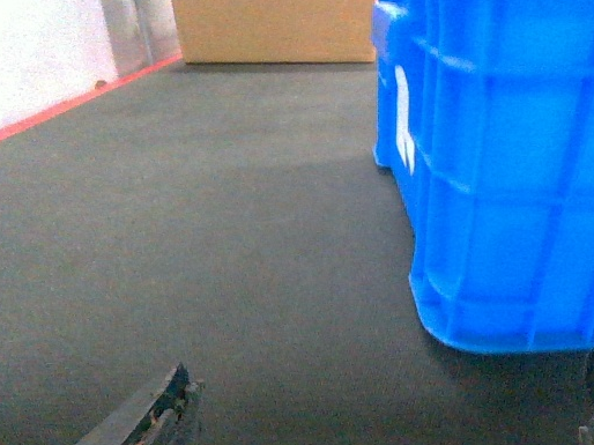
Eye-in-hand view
* **jaw tip to the box at 556,164 distance (cm):** 12.3
